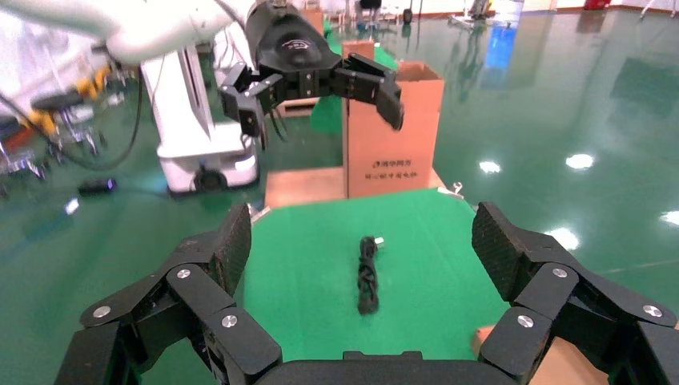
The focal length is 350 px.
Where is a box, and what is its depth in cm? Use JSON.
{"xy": [387, 154], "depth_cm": 162.5}
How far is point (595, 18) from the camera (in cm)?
564.0
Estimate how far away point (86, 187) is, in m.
2.262
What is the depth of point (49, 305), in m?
1.549
